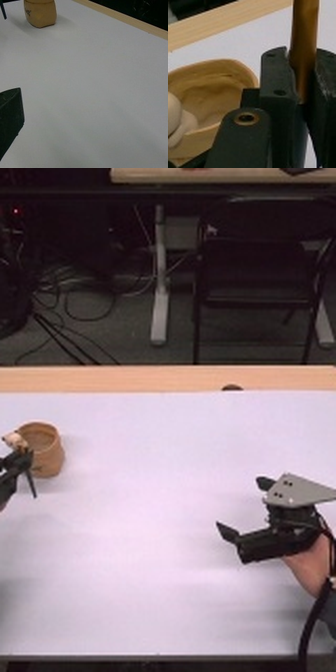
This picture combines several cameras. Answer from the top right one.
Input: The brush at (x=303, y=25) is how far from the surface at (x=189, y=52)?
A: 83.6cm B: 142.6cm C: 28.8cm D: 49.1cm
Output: C
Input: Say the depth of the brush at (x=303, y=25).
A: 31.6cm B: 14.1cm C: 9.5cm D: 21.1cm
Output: C
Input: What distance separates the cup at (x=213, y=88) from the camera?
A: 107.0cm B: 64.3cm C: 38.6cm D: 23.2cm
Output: D
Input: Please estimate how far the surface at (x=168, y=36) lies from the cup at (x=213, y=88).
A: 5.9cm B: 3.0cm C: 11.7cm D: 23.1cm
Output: D
